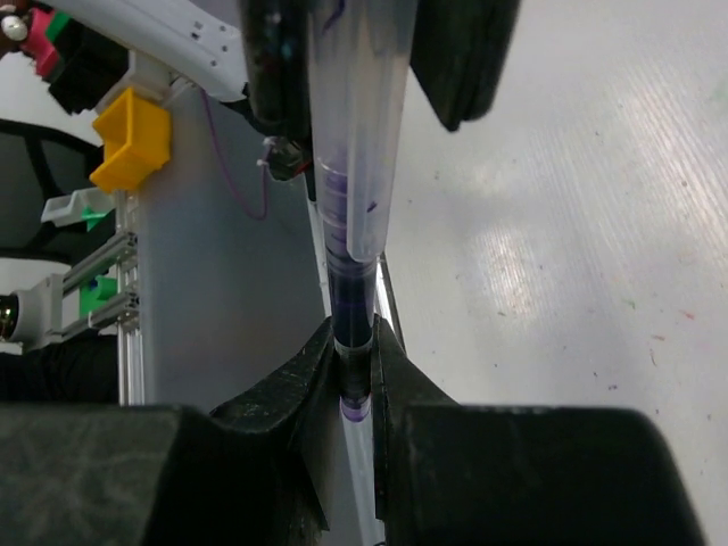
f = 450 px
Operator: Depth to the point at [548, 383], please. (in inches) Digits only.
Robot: 15.1
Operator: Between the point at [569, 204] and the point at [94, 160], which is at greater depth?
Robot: point at [94, 160]
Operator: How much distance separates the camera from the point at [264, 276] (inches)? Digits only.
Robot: 24.1
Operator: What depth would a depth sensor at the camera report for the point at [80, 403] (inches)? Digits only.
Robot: 33.3
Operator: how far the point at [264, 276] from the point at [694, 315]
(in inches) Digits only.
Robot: 18.9
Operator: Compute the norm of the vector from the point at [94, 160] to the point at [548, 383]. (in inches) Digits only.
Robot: 60.6
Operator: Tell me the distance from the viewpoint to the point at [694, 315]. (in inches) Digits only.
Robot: 13.1
